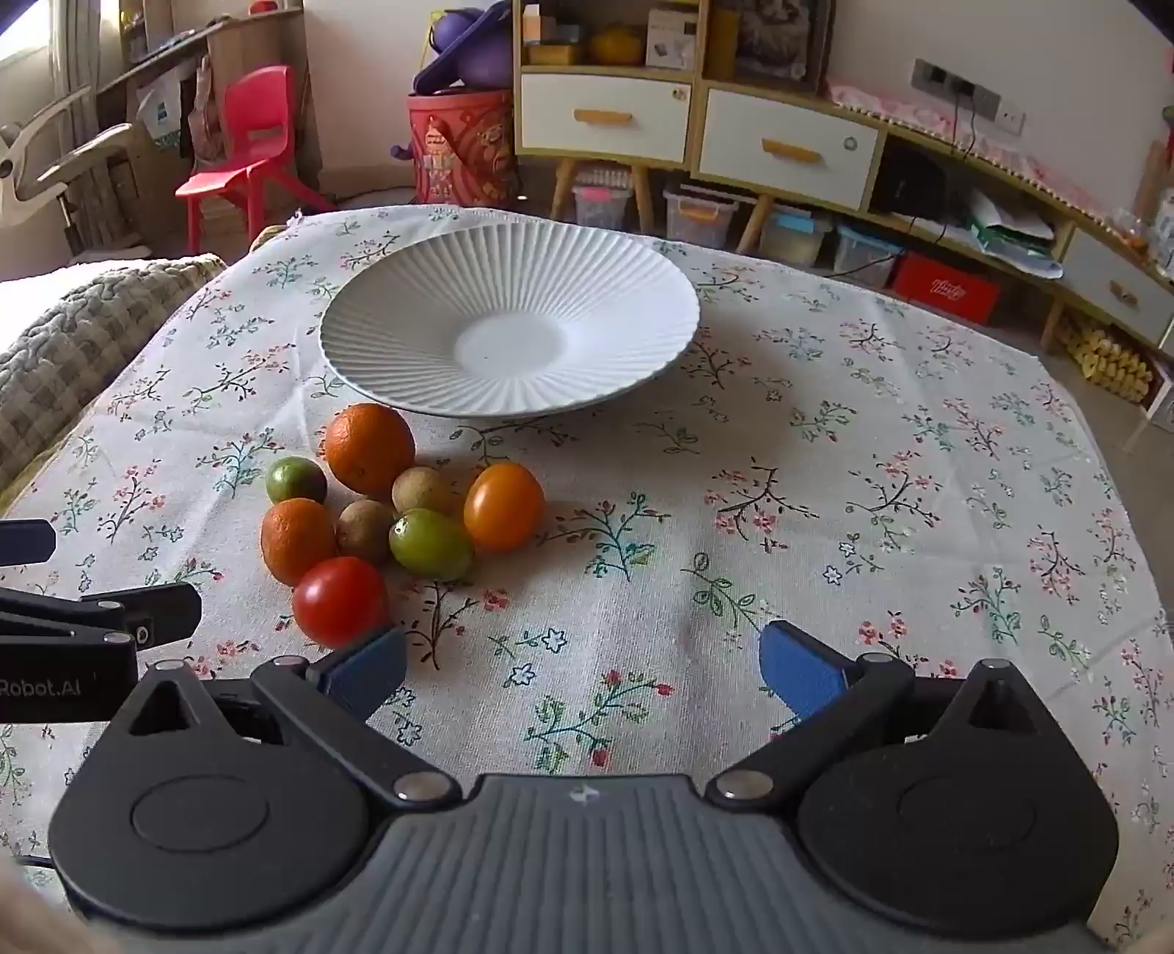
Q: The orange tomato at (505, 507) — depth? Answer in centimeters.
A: Roughly 21.2 centimeters.
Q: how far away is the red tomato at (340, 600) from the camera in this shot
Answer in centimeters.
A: The camera is 17.7 centimeters from the red tomato at (340, 600).
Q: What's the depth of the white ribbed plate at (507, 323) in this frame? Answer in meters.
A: Close to 0.324 meters.
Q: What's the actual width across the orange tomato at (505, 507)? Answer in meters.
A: Around 0.036 meters across.
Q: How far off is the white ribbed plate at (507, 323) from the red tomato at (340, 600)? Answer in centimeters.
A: I'd say 20.9 centimeters.
